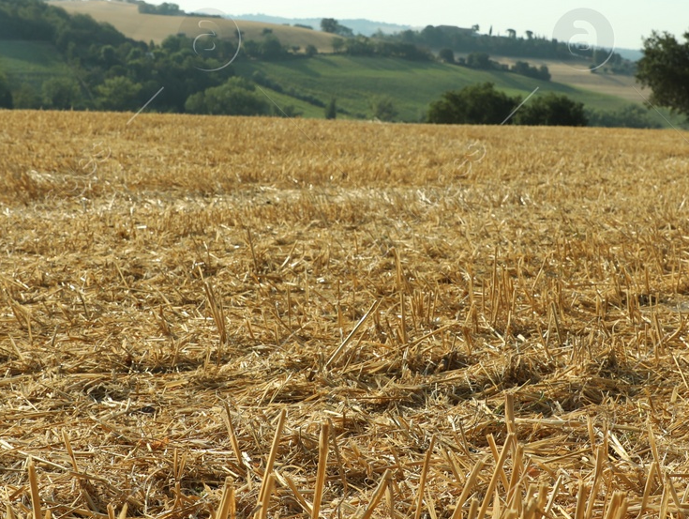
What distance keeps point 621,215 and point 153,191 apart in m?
5.72

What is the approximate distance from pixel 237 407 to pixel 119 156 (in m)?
12.2

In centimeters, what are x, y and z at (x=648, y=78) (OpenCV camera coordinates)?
(2164, -1289, 6142)

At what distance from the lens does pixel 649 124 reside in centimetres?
6541

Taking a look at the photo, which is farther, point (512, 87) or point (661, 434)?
point (512, 87)

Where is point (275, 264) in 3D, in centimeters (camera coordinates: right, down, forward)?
(-50, 3, 656)

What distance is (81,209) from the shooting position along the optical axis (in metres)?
9.47

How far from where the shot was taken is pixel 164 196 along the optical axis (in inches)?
428

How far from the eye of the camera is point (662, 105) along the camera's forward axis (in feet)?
204

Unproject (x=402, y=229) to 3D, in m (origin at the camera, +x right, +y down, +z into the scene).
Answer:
(0.54, -0.28, 8.13)

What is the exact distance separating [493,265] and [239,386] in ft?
9.76

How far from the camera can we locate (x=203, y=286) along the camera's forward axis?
5678 millimetres

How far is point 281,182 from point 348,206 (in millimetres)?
3318

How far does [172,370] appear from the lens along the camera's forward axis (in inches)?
167

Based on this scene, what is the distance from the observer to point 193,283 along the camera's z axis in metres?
5.85

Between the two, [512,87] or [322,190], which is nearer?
[322,190]

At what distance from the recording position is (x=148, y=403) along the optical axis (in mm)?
3787

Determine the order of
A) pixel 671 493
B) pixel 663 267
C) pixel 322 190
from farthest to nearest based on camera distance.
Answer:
pixel 322 190 > pixel 663 267 > pixel 671 493

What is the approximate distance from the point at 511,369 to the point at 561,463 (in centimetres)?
99

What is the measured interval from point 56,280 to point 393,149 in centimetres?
1261

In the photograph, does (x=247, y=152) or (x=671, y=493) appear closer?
(x=671, y=493)

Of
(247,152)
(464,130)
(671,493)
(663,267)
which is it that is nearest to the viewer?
(671,493)

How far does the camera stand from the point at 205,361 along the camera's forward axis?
169 inches
